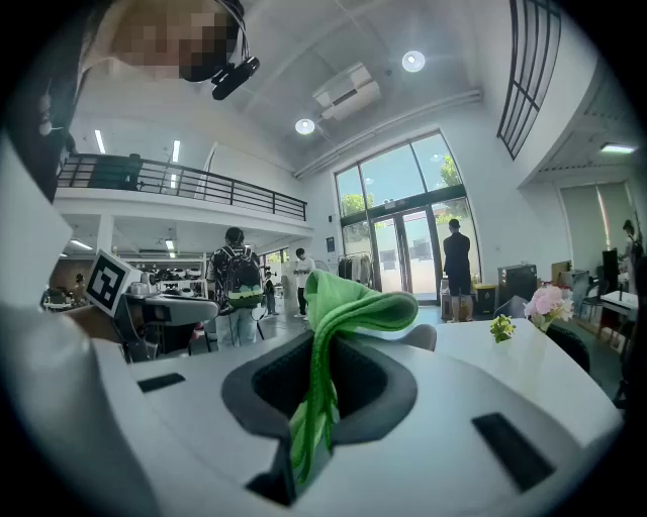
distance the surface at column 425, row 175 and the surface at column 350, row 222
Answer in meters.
2.4
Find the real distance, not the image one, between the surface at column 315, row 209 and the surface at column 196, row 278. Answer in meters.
3.8
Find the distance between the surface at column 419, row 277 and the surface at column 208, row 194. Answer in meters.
5.2
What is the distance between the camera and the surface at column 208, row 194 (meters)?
2.8
